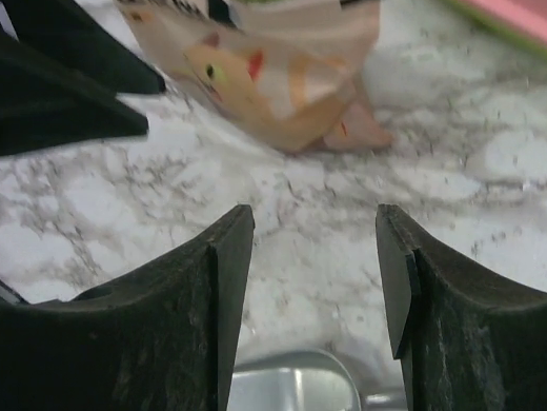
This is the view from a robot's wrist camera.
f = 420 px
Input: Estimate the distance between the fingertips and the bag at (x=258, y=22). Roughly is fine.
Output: 14 cm.
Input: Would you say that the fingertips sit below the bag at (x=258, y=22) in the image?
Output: Yes.
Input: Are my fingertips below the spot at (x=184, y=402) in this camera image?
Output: No.
